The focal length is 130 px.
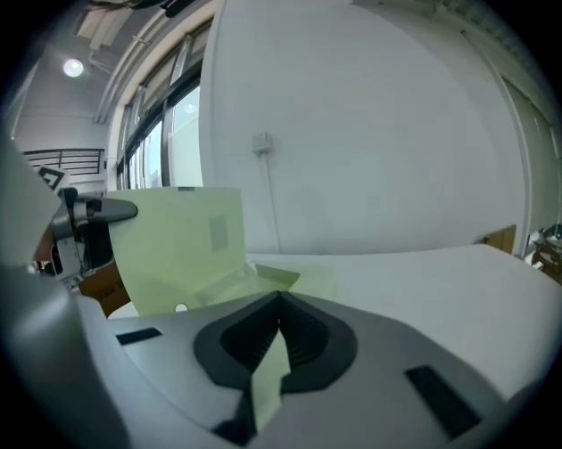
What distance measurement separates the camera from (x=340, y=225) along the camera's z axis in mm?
507

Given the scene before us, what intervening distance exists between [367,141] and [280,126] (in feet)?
1.186

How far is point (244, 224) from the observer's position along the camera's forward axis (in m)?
0.645

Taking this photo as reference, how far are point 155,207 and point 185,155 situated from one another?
1.447 m

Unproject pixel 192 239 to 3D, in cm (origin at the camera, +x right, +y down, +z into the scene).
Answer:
(-19.1, 3.2, 25.9)

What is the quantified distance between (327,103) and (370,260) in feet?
2.072

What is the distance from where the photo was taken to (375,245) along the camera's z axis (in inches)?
18.53

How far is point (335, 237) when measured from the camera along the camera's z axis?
1.704 feet

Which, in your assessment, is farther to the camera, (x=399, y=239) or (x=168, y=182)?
(x=168, y=182)

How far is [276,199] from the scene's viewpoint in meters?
0.572

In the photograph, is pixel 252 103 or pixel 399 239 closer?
pixel 399 239

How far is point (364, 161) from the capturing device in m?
0.436

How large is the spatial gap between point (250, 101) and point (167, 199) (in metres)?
0.646

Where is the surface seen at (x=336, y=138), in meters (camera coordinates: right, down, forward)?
(0.218, -0.336, 0.451)

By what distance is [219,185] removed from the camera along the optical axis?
0.650 metres

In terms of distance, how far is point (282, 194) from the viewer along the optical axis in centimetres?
56.1

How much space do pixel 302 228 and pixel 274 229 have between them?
0.129 metres

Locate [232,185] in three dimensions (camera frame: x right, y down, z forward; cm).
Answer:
(-24.0, -19.2, 62.8)

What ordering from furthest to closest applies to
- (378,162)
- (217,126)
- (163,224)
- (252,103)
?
1. (217,126)
2. (252,103)
3. (378,162)
4. (163,224)

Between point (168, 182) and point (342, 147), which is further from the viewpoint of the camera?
point (168, 182)

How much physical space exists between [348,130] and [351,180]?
203 millimetres

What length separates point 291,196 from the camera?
1.805 ft

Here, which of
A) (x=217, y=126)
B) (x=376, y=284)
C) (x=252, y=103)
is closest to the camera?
(x=376, y=284)
